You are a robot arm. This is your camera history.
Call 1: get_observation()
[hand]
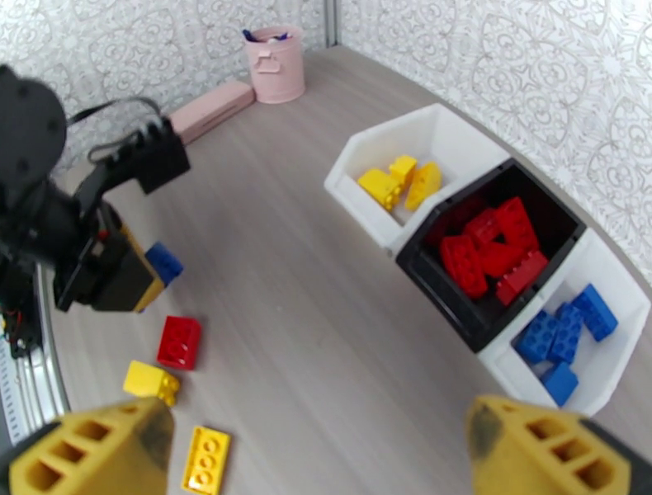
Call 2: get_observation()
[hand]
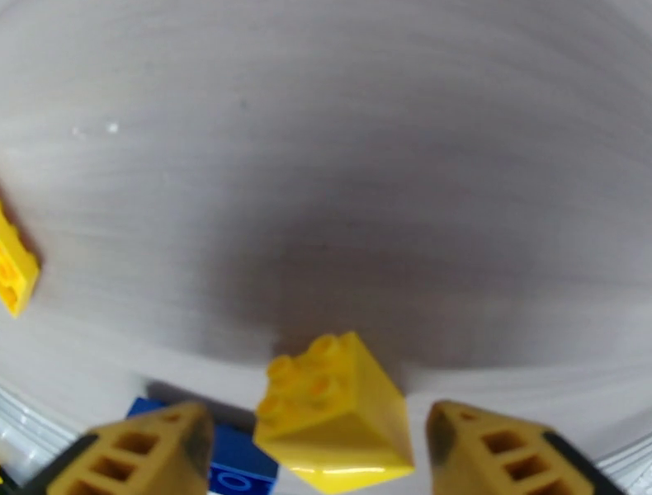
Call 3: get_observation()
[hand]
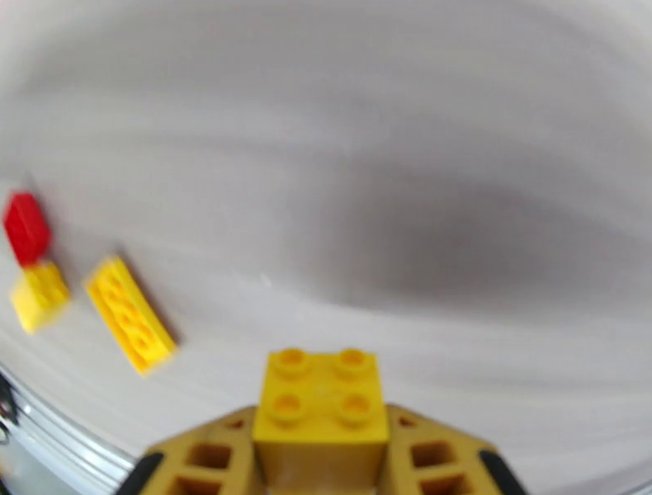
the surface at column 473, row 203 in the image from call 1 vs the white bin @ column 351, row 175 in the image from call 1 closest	The surface at column 473, row 203 in the image from call 1
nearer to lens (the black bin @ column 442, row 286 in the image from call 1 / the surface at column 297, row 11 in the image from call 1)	The black bin @ column 442, row 286 in the image from call 1
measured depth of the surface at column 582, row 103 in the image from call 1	13 inches
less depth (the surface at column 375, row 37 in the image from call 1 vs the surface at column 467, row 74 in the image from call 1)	The surface at column 467, row 74 in the image from call 1
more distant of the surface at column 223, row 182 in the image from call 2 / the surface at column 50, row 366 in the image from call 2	The surface at column 50, row 366 in the image from call 2
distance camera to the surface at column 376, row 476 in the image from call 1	9 inches
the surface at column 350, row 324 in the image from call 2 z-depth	4 inches
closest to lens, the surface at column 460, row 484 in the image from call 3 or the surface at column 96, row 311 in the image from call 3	The surface at column 460, row 484 in the image from call 3
